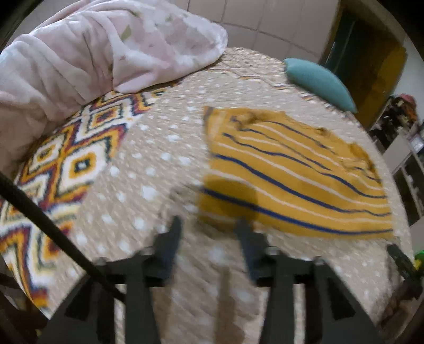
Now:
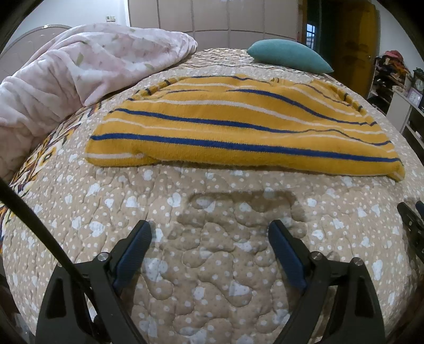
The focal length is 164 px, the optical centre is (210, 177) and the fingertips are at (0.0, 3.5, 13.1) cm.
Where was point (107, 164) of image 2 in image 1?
[229, 229]
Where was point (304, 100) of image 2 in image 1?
[356, 184]
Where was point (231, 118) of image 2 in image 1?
[319, 198]
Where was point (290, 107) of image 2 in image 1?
[349, 190]
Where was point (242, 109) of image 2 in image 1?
[325, 192]
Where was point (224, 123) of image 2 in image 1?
[314, 201]
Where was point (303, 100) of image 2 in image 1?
[355, 184]
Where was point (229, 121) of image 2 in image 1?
[317, 201]
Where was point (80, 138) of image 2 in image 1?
[146, 159]
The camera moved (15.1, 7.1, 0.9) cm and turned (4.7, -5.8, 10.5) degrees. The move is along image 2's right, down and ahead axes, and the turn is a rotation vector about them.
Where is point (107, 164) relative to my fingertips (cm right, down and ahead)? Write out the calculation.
Match in image 1: (229, 229)
Lens distortion: too large to triangulate
Estimated depth ~ 14.7 cm
Right of the camera ~ -10.7 cm
Down from the camera ~ -1.3 cm
From the fingertips = (right, down, depth) - fingertips = (-10.7, -1.3, 14.7) - (0.0, 3.5, 13.1) = (-10.7, -4.8, 1.6) cm
Between the fingers? no
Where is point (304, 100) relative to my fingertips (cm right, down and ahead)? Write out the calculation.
Match in image 1: (356, 184)
Lens distortion: too large to triangulate
Estimated depth ~ 15.3 cm
Right of the camera ~ 11.2 cm
Down from the camera ~ -9.1 cm
From the fingertips = (right, down, depth) - fingertips = (11.2, -9.1, 15.3) - (0.0, 3.5, 13.1) = (11.2, -12.6, 2.2) cm
Between the fingers? no
